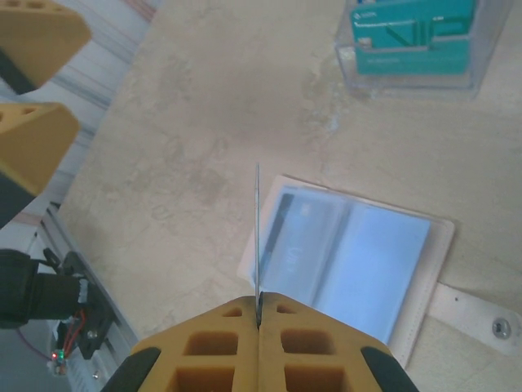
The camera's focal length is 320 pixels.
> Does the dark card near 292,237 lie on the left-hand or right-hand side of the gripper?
right
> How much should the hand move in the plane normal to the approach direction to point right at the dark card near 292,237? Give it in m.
0.026 m right, then 0.088 m down
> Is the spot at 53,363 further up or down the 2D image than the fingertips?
down
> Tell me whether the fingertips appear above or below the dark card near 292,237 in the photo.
below
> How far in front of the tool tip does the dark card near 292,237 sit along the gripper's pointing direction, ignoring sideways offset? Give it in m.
0.166 m
